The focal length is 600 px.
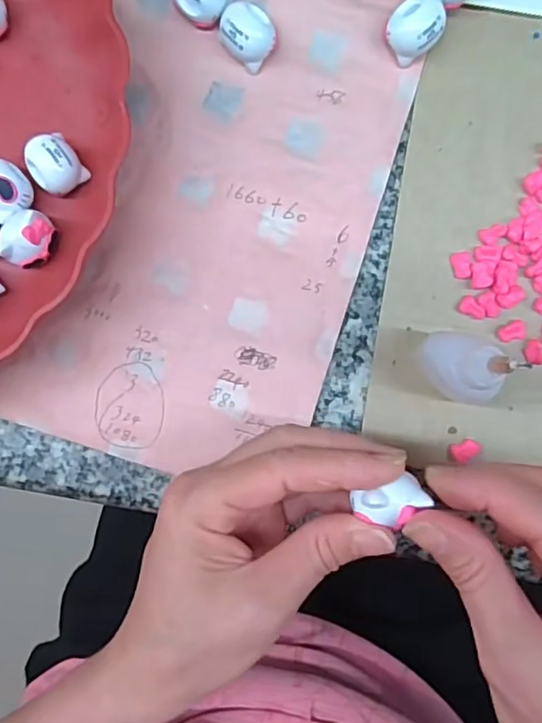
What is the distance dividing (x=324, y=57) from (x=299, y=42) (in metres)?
0.01

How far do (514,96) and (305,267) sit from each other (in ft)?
0.41

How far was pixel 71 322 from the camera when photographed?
0.29 m

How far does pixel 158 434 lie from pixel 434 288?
0.482 ft

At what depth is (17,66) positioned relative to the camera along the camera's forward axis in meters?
0.29

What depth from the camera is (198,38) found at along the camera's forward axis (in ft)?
0.95

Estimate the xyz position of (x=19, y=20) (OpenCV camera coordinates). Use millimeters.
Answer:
(-122, -165, 291)

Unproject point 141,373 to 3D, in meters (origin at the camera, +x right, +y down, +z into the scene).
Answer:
(-0.062, 0.006, 0.286)

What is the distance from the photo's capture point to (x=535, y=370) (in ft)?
0.92

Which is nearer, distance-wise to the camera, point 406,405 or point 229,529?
point 229,529

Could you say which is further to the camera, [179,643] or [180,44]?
[180,44]

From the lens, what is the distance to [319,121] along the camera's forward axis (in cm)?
28.6

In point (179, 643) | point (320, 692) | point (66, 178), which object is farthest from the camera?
point (320, 692)

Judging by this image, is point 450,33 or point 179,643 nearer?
point 179,643

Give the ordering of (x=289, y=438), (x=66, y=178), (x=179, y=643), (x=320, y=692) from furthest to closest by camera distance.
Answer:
(x=320, y=692), (x=66, y=178), (x=289, y=438), (x=179, y=643)

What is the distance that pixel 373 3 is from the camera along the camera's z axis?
284 millimetres

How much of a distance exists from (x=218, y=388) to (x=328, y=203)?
0.10 m

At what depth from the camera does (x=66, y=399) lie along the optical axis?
0.932 ft

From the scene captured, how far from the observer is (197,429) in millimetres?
282

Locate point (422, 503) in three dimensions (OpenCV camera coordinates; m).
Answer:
(0.054, 0.050, 0.212)

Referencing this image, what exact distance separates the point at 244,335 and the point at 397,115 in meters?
0.13

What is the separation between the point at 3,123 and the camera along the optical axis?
0.946ft

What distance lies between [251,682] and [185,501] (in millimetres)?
165
